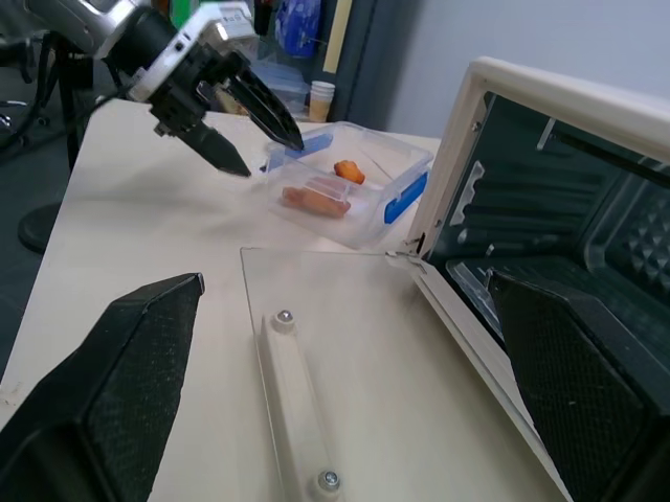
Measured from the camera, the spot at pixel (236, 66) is 32 cm away.
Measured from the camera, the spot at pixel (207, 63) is 31 cm away.
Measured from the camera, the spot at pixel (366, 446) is 23 cm away.
